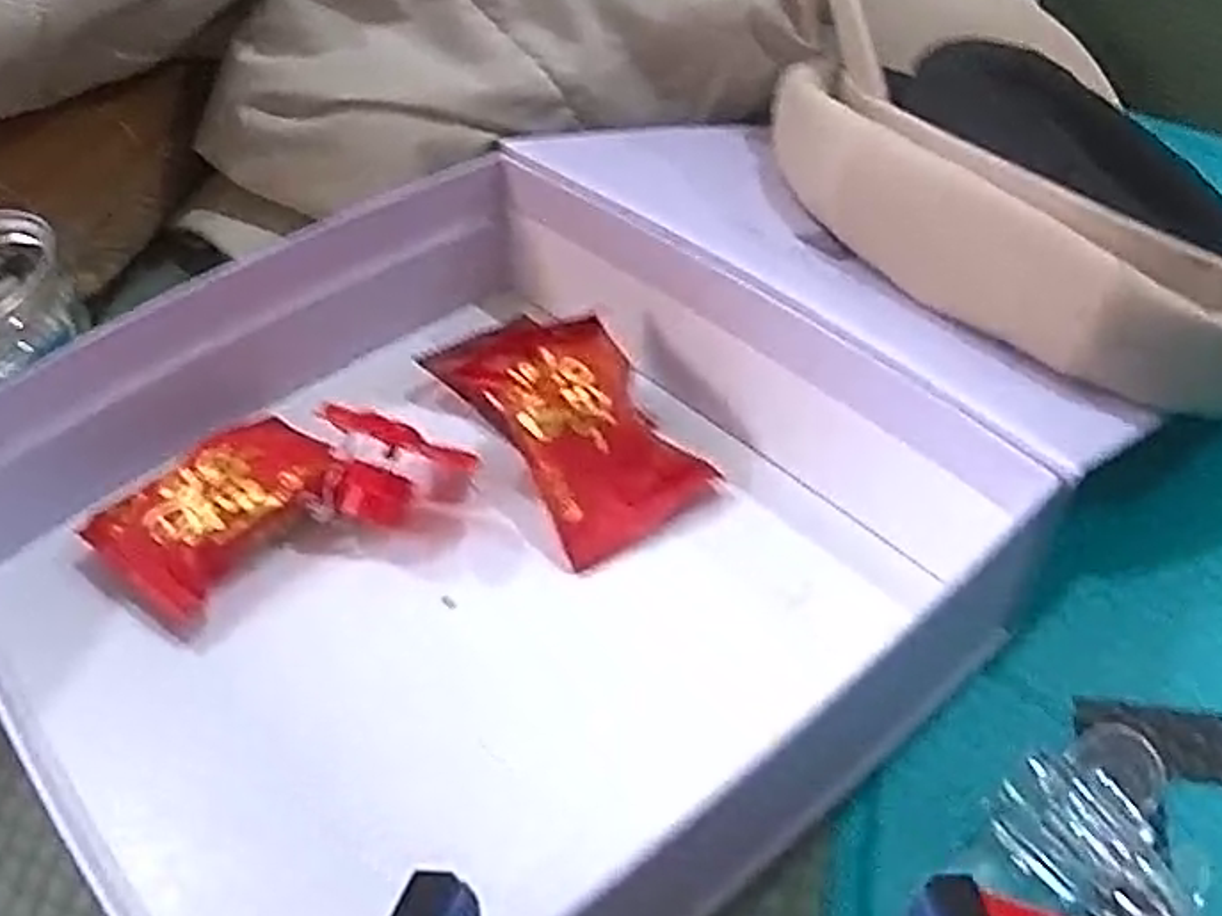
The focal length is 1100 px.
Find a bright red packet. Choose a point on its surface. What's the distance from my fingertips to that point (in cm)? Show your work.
Where the fingertips would meet: at (694, 883), depth ≈ 13.1 cm
Bright red packet: at (548, 385), depth ≈ 30.3 cm
Forward = object depth - fingertip depth = 30.3 - 13.1 = 17.2 cm
Right of the fingertips ≈ -4.1 cm
Down from the fingertips ≈ -9.5 cm
Total distance = √(forward² + right² + down²) = √(17.2² + (-4.1)² + (-9.5)²) = 20.1 cm
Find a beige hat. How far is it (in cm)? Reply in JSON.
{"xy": [982, 241], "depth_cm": 28.0}
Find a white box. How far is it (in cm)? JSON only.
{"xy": [607, 746], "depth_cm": 26.3}
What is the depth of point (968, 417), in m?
0.265
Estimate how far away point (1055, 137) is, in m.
0.303
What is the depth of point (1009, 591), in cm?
27.2
